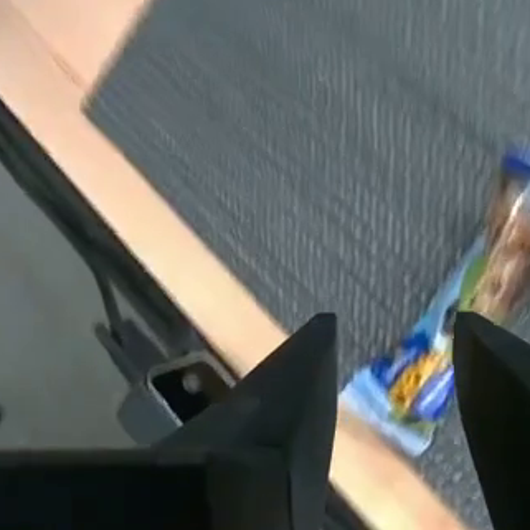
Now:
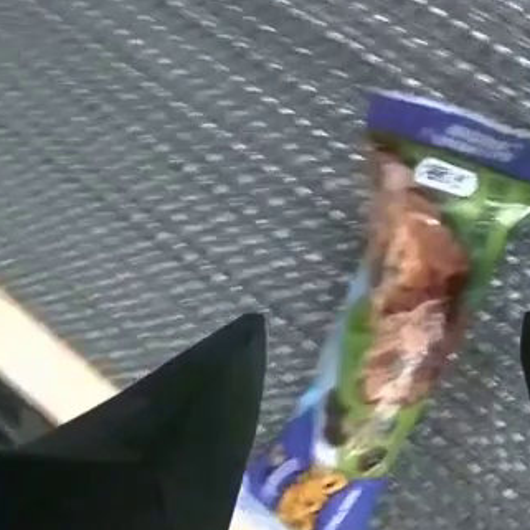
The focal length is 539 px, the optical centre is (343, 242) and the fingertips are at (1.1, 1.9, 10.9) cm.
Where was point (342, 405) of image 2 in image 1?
[458, 310]
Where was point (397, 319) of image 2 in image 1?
[501, 264]
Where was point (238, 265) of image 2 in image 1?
[377, 227]
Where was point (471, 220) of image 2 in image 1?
out of view
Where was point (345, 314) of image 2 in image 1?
[470, 257]
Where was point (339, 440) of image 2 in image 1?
[450, 332]
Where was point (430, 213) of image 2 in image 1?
[527, 213]
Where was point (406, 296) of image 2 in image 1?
[507, 252]
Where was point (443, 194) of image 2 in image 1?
out of view
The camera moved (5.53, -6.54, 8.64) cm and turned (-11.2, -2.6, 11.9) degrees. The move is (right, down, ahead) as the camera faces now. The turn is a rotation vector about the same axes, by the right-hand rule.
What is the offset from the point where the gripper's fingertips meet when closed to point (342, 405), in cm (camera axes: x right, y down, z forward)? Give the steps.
In image 1: (458, 310)
Lens distortion: small
With the camera's turn undone = (458, 310) rotated by (11.2, 2.6, -11.9) degrees = (484, 177)
Disparity in y = 177 − 405 = -228 px
Pixels from centre = 177 − 242 = -65 px
Depth = (focal length × move down − pixels from centre × move ahead) ÷ disparity = (539 × (-6.54) − (-65) × 8.64) ÷ (-228) = (-3525.06 − (-561.6)) ÷ (-228) = -2963.46 ÷ (-228) = 13.0 cm
Right of the camera = (x − centre x) × depth ÷ focal length = (342 − 343) × 13.0 ÷ 539 = 0.0 cm
Down from the camera = (y − centre y) × depth ÷ focal length = (405 − 242) × 13.0 ÷ 539 = 3.9 cm
From the fingertips = (right, down, depth) − fingertips = (0.0, 3.9, 13.0) − (1.1, 1.9, 10.9) = (-1.1, 2.0, 2.1) cm
Between the fingers? no
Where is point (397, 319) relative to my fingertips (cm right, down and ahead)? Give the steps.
In image 1: (501, 264)
Lens distortion: small
With the camera's turn undone = (501, 264) rotated by (11.2, 2.6, -11.9) degrees = (521, 121)
Disparity in y = 121 − 319 = -198 px
Pixels from centre = 121 − 242 = -121 px
Depth = (focal length × move down − pixels from centre × move ahead) ÷ disparity = (539 × (-6.54) − (-121) × 8.64) ÷ (-198) = (-3525.06 − (-1045.44)) ÷ (-198) = -2479.62 ÷ (-198) = 12.5 cm
Right of the camera = (x − centre x) × depth ÷ focal length = (397 − 343) × 12.5 ÷ 539 = 1.3 cm
Down from the camera = (y − centre y) × depth ÷ focal length = (319 − 242) × 12.5 ÷ 539 = 1.8 cm
From the fingertips = (right, down, depth) − fingertips = (1.3, 1.8, 12.5) − (1.1, 1.9, 10.9) = (0.2, -0.1, 1.6) cm
Between the fingers? no
